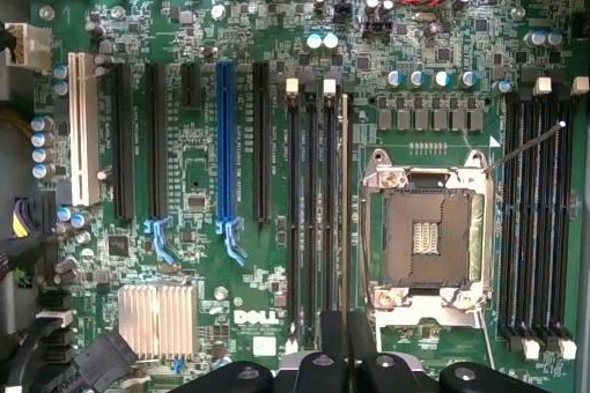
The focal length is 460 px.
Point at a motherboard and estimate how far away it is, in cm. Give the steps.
Location: (263, 160)
Opposite edges: (57, 206), (583, 177)
Size in the image = sqrt((583 - 57)^2 + (206 - 177)^2) = 527 px
Actual size: about 31.1 cm
Depth = focal length * actual size / size in the image = 460 * 31.1 / 527 = 27.1 cm
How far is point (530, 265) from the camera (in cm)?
26.6
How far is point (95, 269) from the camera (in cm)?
27.4
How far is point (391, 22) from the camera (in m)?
0.250
